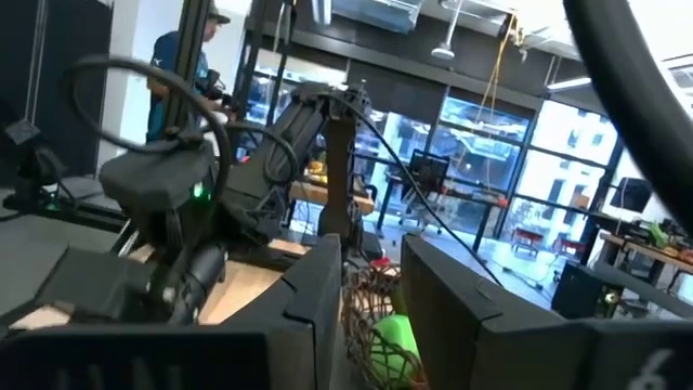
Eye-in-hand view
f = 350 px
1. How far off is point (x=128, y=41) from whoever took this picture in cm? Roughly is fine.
Approx. 315 cm.
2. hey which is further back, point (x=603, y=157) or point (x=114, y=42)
Point (x=603, y=157).
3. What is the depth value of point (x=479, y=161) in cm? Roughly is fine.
Approx. 464 cm.
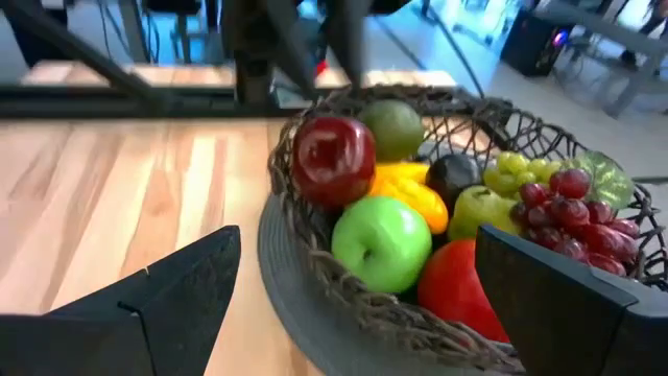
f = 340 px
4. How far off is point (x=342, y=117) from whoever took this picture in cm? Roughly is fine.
Approx. 29 cm.
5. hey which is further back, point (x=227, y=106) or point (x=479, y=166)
Point (x=227, y=106).
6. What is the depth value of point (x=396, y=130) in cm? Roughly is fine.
Approx. 35 cm.
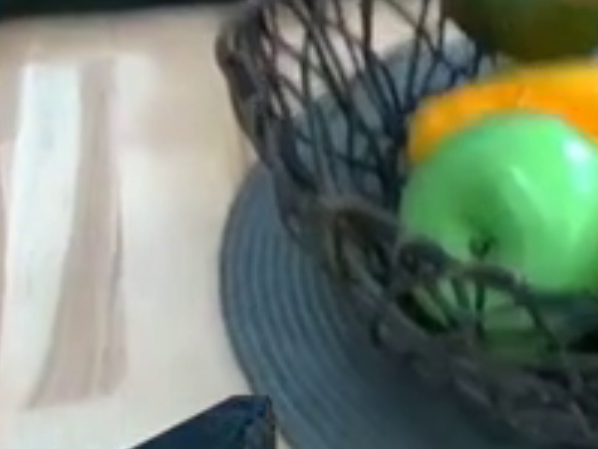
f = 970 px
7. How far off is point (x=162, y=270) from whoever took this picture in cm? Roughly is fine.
Approx. 41 cm.
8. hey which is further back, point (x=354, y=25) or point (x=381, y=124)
Point (x=354, y=25).
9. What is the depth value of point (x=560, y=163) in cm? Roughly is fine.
Approx. 30 cm.
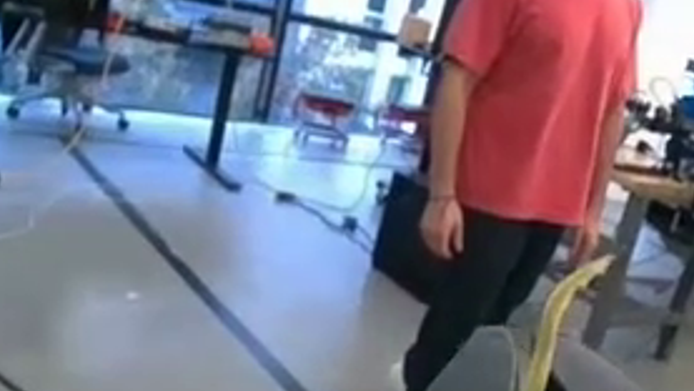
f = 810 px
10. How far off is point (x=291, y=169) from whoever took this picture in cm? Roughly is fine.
Approx. 472 cm.
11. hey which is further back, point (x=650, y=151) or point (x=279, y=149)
Point (x=279, y=149).
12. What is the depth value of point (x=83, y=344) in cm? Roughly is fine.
Approx. 256 cm.
